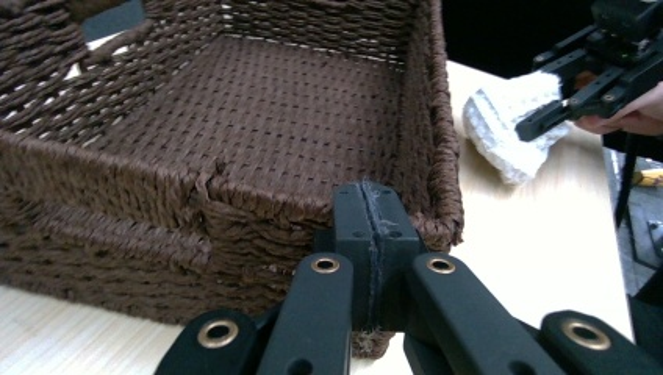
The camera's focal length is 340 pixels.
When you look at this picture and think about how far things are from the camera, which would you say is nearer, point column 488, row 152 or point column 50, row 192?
Point column 50, row 192

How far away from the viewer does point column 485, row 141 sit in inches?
12 inches

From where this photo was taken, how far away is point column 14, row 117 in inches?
8 inches

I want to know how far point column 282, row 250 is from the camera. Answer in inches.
5 inches

